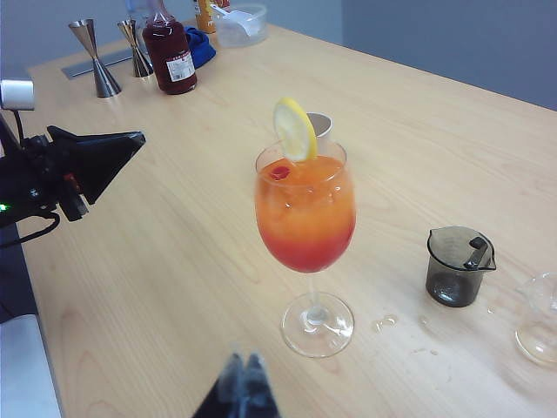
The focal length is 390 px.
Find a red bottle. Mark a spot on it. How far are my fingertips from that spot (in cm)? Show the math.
Where the fingertips would meet: at (246, 361), depth ≈ 9.6 cm
Red bottle: at (170, 52), depth ≈ 83.2 cm
Ahead = object depth - fingertip depth = 83.2 - 9.6 = 73.6 cm
Right of the fingertips ≈ -22.8 cm
Down from the fingertips ≈ -36.1 cm
Total distance = √(ahead² + right² + down²) = √(73.6² + (-22.8)² + (-36.1)²) = 85.1 cm
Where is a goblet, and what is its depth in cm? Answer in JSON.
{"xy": [305, 219], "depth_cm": 26.7}
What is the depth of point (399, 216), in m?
0.511
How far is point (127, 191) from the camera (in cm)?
62.7
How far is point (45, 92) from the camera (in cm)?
100.4
